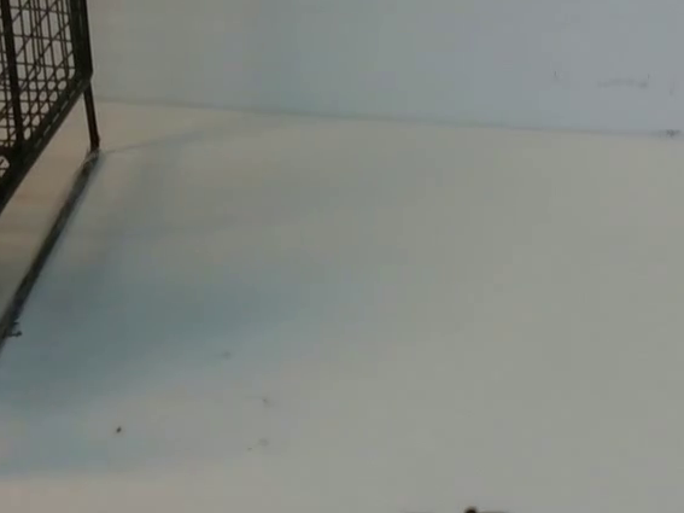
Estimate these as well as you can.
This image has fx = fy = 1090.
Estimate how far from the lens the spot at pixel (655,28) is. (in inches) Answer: Roughly 21.6 inches.
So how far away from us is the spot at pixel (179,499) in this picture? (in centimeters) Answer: Roughly 34.1 centimeters.
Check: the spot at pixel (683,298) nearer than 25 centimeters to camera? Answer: No.
